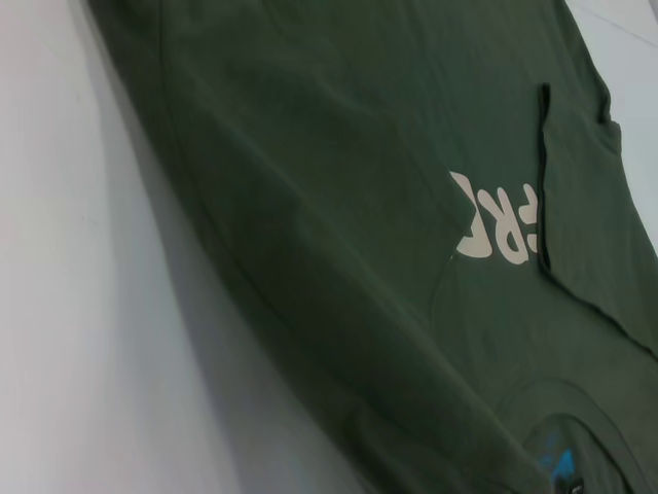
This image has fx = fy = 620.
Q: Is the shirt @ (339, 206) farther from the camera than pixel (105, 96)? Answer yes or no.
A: Yes
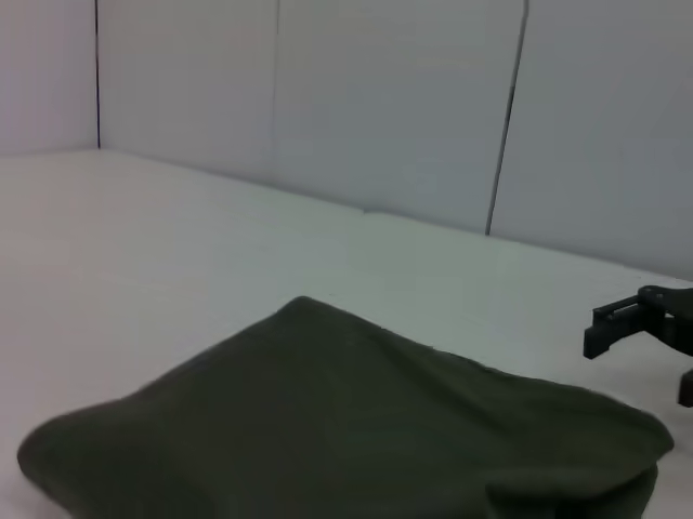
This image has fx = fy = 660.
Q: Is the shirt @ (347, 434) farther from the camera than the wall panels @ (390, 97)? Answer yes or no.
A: No
